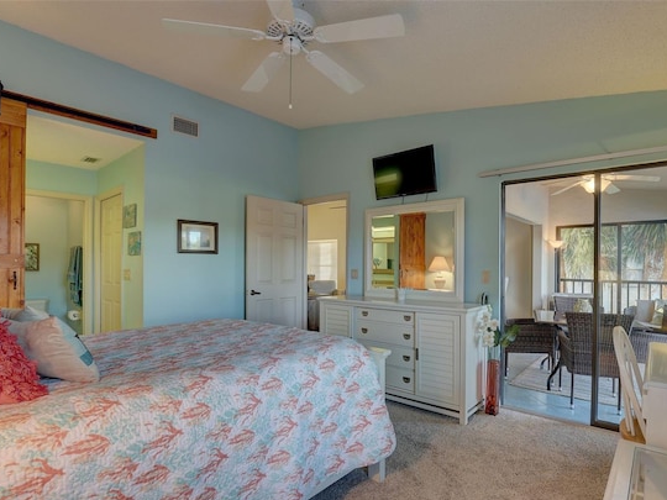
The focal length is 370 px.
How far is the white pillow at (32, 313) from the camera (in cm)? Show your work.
Edge pixels: (12, 315), (49, 315)
Real size ~ 16.0 cm
Size in the image = 49 - 12 = 37 px
Distance from the camera = focal length * real size / size in the image = 370 * 16.0 / 37 = 160.0 cm
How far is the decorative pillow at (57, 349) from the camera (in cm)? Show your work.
Edge pixels: (26, 352), (91, 352)
Real size ~ 23.9 cm
Size in the image = 91 - 26 = 65 px
Distance from the camera = focal length * real size / size in the image = 370 * 23.9 / 65 = 136.0 cm
